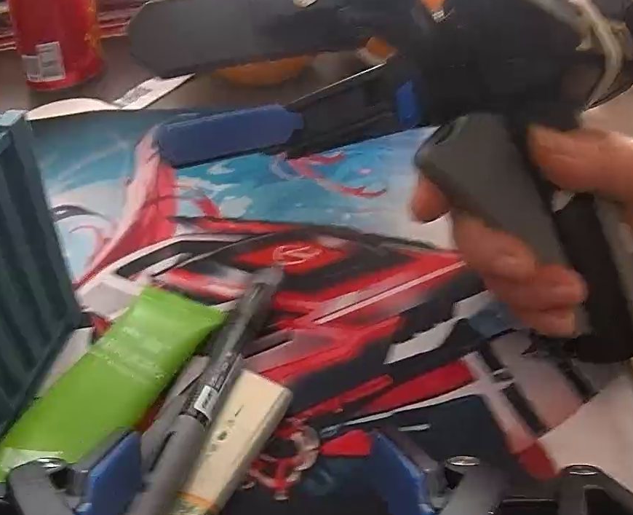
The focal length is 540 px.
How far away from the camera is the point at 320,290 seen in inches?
9.11

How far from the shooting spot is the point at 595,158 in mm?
164

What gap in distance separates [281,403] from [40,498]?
0.366 feet

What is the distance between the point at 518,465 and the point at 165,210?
0.198 metres

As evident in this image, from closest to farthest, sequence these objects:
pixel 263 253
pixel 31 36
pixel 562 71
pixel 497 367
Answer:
pixel 562 71 → pixel 497 367 → pixel 263 253 → pixel 31 36

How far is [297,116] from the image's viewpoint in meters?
0.218

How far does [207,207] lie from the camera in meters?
0.267

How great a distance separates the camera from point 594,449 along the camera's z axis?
0.182 m

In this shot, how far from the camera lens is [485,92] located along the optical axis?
0.555ft

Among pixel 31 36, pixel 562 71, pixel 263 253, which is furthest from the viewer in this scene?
pixel 31 36

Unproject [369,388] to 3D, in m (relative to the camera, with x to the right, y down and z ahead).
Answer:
(0.020, 0.048, 0.196)

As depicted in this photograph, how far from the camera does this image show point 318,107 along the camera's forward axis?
21.6cm

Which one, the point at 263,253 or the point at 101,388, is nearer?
the point at 101,388

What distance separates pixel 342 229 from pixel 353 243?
0.035ft

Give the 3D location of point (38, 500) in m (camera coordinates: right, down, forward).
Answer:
(-0.045, 0.039, 0.074)

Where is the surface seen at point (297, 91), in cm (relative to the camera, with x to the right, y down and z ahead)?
(-1.1, -11.7, 37.1)

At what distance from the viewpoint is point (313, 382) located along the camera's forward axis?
0.196m

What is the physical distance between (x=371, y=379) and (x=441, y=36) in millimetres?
123

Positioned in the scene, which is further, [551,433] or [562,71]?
[551,433]

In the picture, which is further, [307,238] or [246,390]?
[307,238]

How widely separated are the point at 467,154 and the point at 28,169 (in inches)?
5.50

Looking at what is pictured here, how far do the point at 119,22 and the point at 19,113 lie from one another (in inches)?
14.30

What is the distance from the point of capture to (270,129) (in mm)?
218
